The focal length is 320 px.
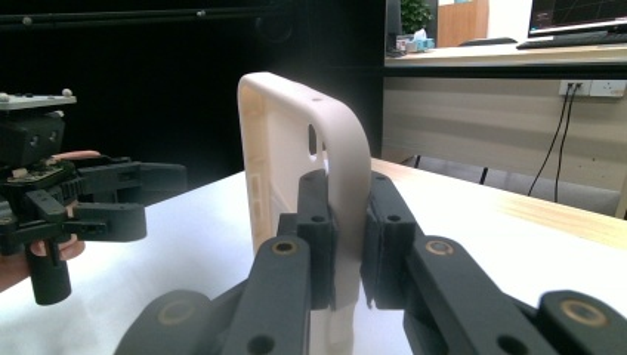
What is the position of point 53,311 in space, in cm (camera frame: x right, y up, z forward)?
(-25.9, -13.5, 31.9)

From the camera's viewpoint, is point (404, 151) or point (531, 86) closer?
point (531, 86)

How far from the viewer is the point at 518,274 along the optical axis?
0.28 meters

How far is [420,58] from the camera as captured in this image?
4.759 feet

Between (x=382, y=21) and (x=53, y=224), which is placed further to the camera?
(x=382, y=21)

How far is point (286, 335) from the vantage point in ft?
0.16

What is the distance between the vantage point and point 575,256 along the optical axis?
0.29 metres

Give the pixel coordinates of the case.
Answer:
[296,170]

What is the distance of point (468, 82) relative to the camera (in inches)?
54.63

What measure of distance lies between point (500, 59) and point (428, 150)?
628 mm

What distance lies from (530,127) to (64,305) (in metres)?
1.50

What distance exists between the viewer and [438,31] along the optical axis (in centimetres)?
426.3

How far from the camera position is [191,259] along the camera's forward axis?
0.37 m

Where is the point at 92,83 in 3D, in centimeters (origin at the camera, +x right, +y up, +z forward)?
(-74.4, 31.5, 107.5)

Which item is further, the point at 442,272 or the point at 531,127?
the point at 531,127

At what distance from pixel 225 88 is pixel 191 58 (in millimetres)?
183

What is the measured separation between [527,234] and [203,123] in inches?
50.29

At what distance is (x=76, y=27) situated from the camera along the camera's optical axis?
1.01m
